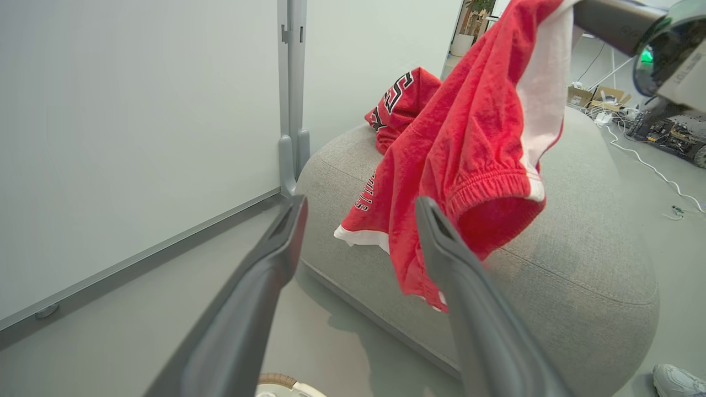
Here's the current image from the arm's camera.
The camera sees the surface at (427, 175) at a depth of 0.216 meters.
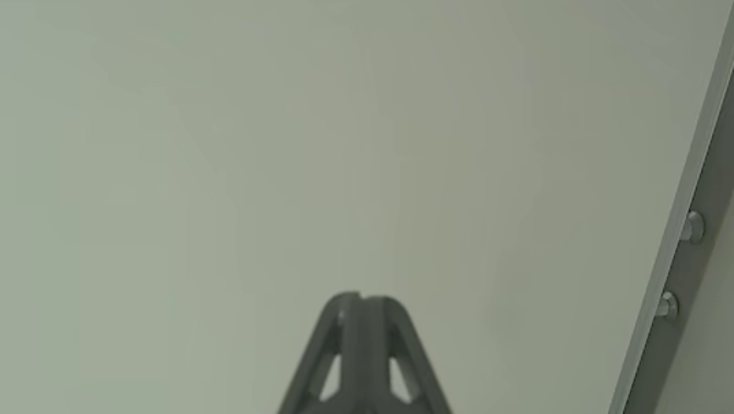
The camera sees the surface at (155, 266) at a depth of 0.691 meters.
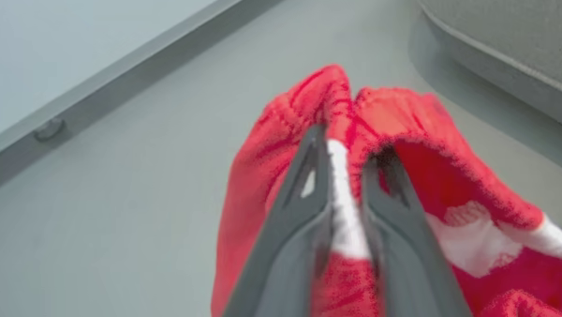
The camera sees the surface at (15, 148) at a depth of 0.614 meters.
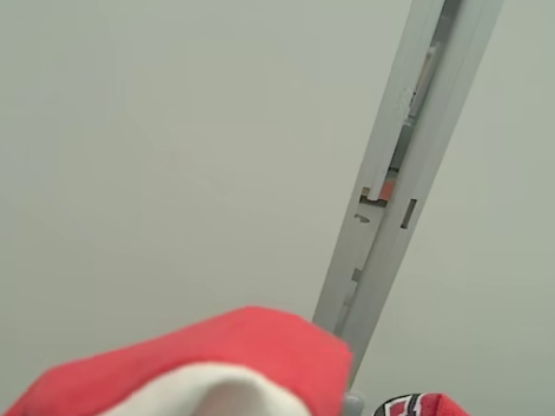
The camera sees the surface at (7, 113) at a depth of 0.567 meters.
